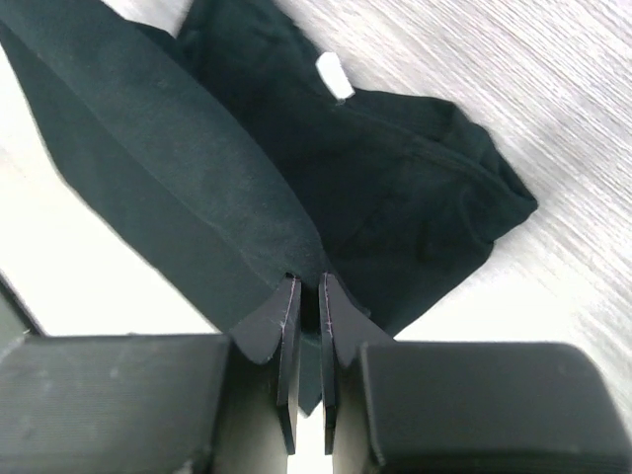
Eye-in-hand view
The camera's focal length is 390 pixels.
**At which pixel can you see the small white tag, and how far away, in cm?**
[334, 77], 26 cm

